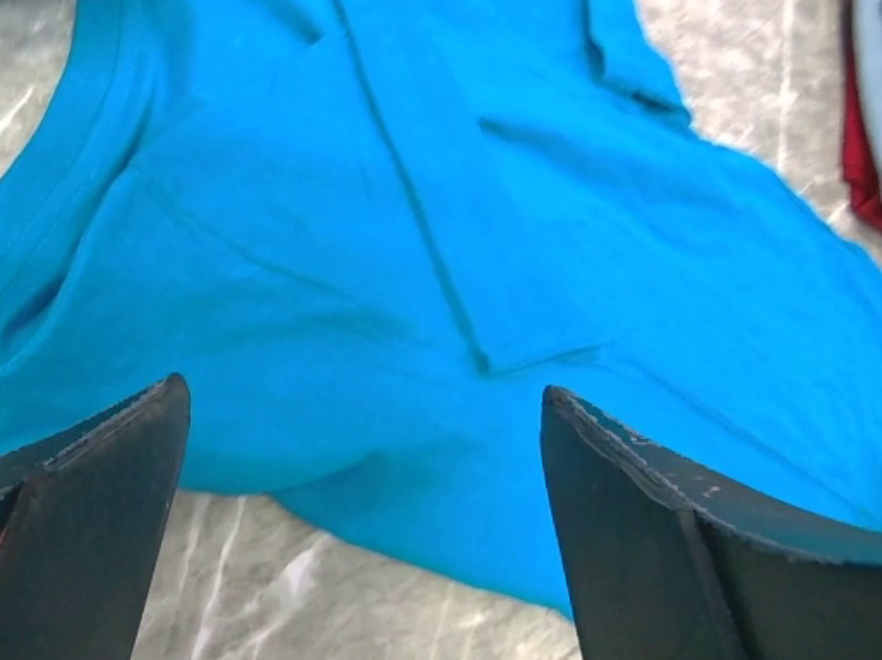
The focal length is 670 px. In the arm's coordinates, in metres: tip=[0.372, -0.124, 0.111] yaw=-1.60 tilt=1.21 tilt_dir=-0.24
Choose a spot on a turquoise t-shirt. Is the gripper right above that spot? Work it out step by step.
Turquoise t-shirt: pixel (366, 168)
Where the gripper would land: (238, 432)
Error right in the image: about 0.044 m
Error up in the image: about 0.108 m
Image right, in the arm's axes = (cos(yaw), sin(yaw)) = (cos(-1.60), sin(-1.60)) = (-0.029, -1.000)
Image up, in the arm's axes = (-sin(yaw), cos(yaw)) = (1.000, -0.029)
Move = error right * image right + error up * image up = 0.044 * (-0.029, -1.000) + 0.108 * (1.000, -0.029) = (0.107, -0.047) m
Goal = tip + move = (0.372, -0.124) + (0.107, -0.047) = (0.479, -0.171) m
Length of the move = sqrt(0.107^2 + (-0.047)^2) = 0.117 m
Lined up (within 0.02 m)? 0.117 >= 0.02, so no
